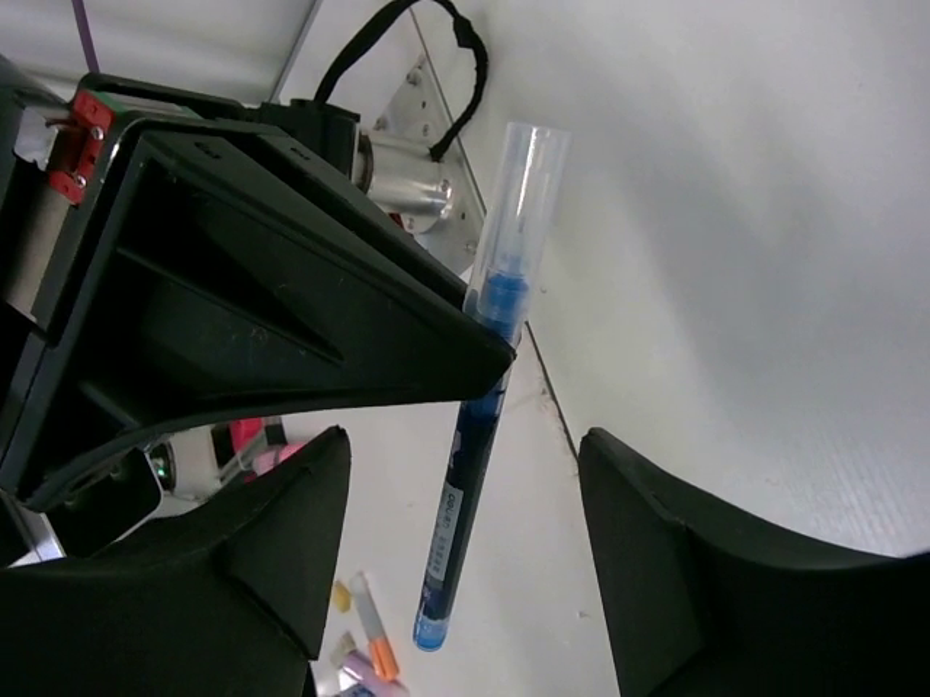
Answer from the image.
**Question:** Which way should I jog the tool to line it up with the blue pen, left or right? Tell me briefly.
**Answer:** Right, that's it.

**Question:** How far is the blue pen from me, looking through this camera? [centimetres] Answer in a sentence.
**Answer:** That's 12 cm.

